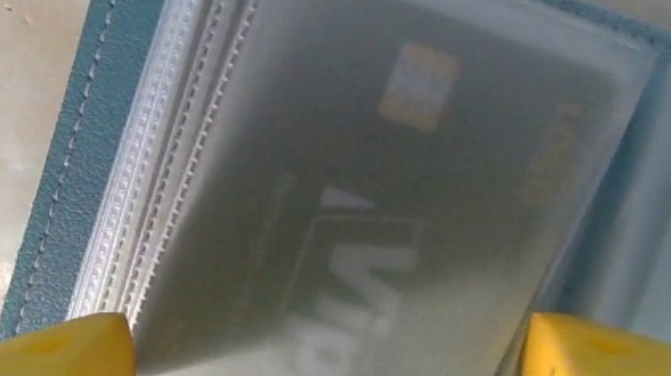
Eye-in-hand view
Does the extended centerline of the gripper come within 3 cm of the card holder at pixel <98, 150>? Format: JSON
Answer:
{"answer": false}
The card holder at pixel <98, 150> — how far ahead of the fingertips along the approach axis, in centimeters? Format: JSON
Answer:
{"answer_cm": 1.7}
